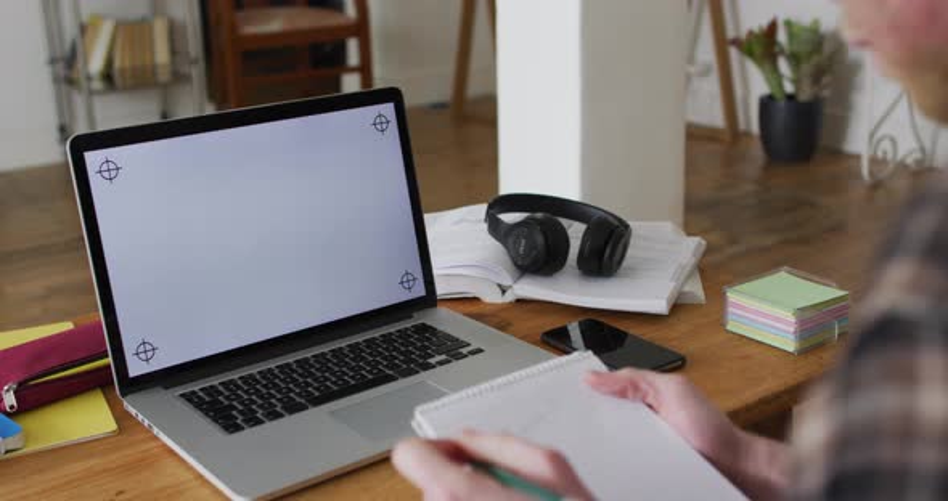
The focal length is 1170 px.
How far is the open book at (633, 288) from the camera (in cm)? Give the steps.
Edges: (429, 250), (697, 267)
Real size parallel to the image plane ≈ 31.5 cm
Size in the image = √((697 - 429)² + (267 - 250)²) = 269 px
Depth = focal length × real size / size in the image = 1170 × 31.5 / 269 = 137.0 cm
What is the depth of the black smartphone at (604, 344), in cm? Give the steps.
Edges: (554, 328), (680, 369)
Real size parallel to the image plane ≈ 13.7 cm
Size in the image = √((680 - 554)² + (369 - 328)²) = 133 px
Depth = focal length × real size / size in the image = 1170 × 13.7 / 133 = 120.5 cm
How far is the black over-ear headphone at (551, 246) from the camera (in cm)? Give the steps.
Edges: (485, 221), (632, 235)
Real size parallel to the image plane ≈ 17.1 cm
Size in the image = √((632 - 485)² + (235 - 221)²) = 148 px
Depth = focal length × real size / size in the image = 1170 × 17.1 / 148 = 135.2 cm
